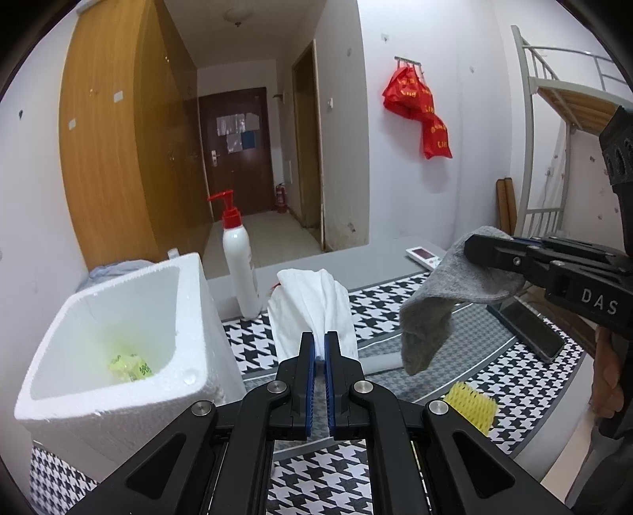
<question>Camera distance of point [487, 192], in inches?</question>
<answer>Around 64.1 in</answer>
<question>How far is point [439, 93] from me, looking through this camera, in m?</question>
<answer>Around 1.116 m</answer>
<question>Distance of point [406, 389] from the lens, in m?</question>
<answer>Around 0.250 m</answer>
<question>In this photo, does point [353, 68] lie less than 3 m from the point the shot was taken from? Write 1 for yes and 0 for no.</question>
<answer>1</answer>
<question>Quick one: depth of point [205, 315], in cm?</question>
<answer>Around 15.2 cm</answer>
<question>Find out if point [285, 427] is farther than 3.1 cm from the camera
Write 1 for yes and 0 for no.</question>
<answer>1</answer>
